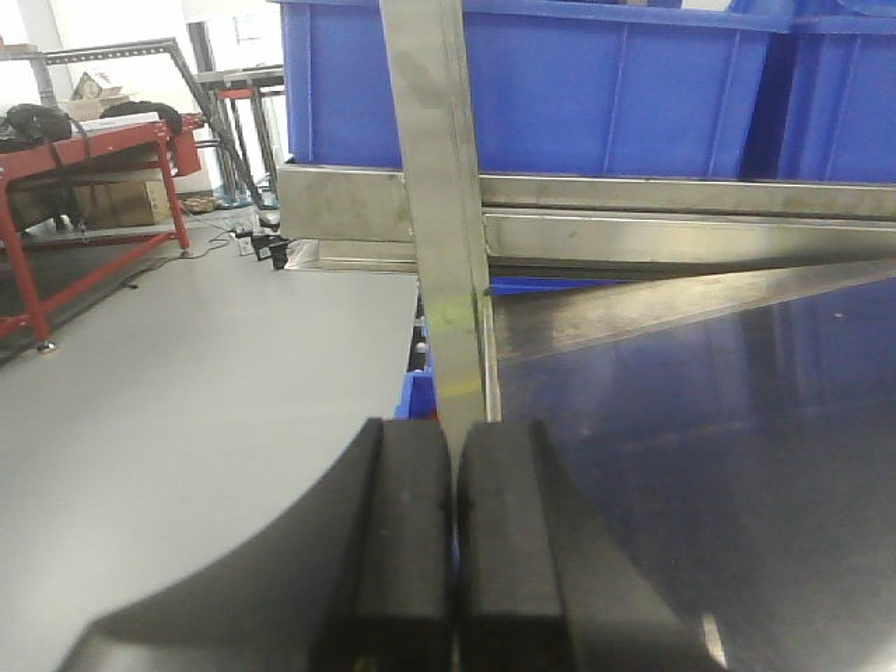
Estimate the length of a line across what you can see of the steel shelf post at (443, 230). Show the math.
Actual size ~ 6.2 cm
Edge pixels: (413, 235), (482, 225)
Size in pixels = sqrt((482 - 413)**2 + (235 - 225)**2) = 70 px
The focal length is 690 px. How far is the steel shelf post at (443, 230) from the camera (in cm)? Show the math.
Distance = focal length * actual size / size in pixels = 690 * 6.2 / 70 = 61.1 cm
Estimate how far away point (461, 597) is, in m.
0.079
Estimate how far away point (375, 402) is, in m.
1.937
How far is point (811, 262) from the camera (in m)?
0.631
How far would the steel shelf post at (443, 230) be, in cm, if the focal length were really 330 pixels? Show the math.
Distance = focal length * actual size / size in pixels = 330 * 6.2 / 70 = 29.2 cm
